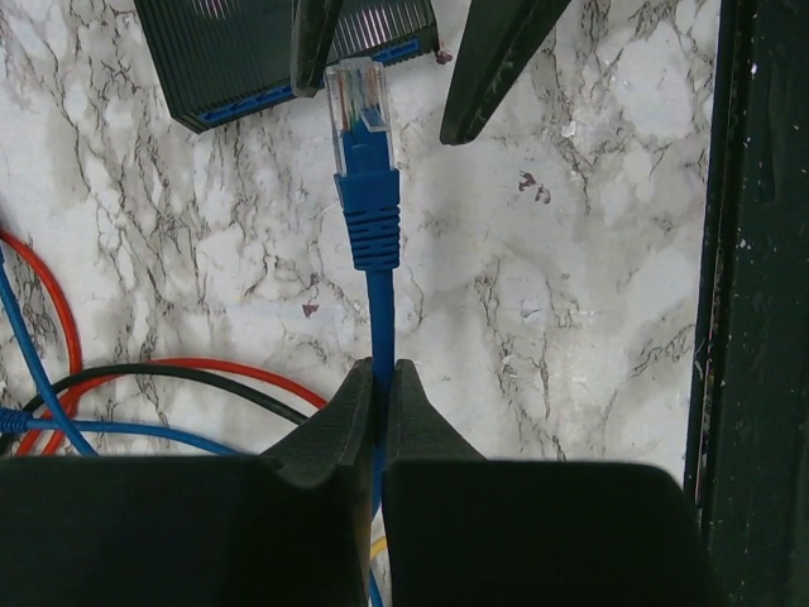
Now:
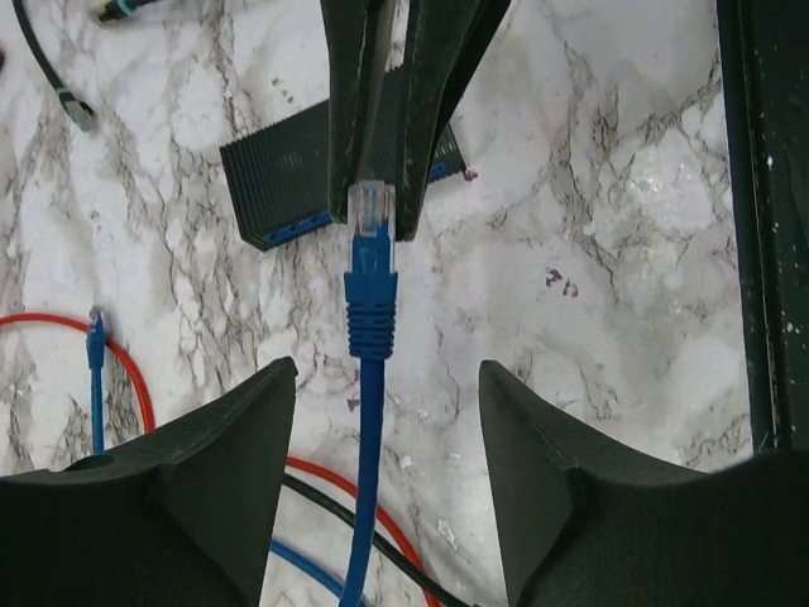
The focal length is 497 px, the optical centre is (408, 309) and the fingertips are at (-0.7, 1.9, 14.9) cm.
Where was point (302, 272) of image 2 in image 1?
[246, 160]
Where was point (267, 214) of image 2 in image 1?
[202, 87]
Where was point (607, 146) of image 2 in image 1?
[595, 35]
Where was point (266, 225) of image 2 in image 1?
[201, 102]
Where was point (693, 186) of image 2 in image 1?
[676, 91]
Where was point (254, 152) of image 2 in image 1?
[180, 3]
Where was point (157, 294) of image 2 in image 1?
[62, 177]
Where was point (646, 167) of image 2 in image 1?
[633, 65]
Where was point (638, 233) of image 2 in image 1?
[617, 138]
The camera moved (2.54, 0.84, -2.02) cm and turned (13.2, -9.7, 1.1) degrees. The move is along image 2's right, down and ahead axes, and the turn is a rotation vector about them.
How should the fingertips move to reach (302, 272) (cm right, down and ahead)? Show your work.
Match in image 1: (246, 160)
Lens distortion: small
With the camera's turn undone = (246, 160) rotated by (-13.2, 9.7, -1.1) degrees = (338, 284)
Shift in x = 338 - 302 = 36 px
Pixels from centre = 338 - 408 = -70 px
Depth = (focal length × move right - pixels from centre × move ahead) / shift = (497 × 2.54 - (-70) × (-2.02)) / 36 = (1262.38 - 141.4) / 36 = 1120.98 / 36 = 31.1 cm
Right of the camera = (x - centre x) × depth / focal length = (302 - 408) × 31.1 / 497 = -6.6 cm
Down from the camera = (y - centre y) × depth / focal length = (272 - 309) × 31.1 / 497 = -2.3 cm
From the fingertips = (right, down, depth) - fingertips = (-6.6, -2.3, 31.1) - (-0.7, 1.9, 14.9) = (-5.9, -4.2, 16.2) cm
Is that point where the fingertips would close? no
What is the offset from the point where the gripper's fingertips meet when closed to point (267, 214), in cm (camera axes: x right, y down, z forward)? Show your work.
Match in image 1: (202, 87)
Lens distortion: small
With the camera's turn undone = (202, 87) rotated by (-13.2, 9.7, -1.1) degrees = (303, 224)
Shift in x = 303 - 267 = 36 px
Pixels from centre = 303 - 408 = -105 px
Depth = (focal length × move right - pixels from centre × move ahead) / shift = (497 × 2.54 - (-105) × (-2.02)) / 36 = (1262.38 - 212.1) / 36 = 1050.28 / 36 = 29.2 cm
Right of the camera = (x - centre x) × depth / focal length = (267 - 408) × 29.2 / 497 = -8.3 cm
Down from the camera = (y - centre y) × depth / focal length = (214 - 309) × 29.2 / 497 = -5.6 cm
From the fingertips = (right, down, depth) - fingertips = (-8.3, -5.6, 29.2) - (-0.7, 1.9, 14.9) = (-7.6, -7.5, 14.3) cm
Is that point where the fingertips would close? no
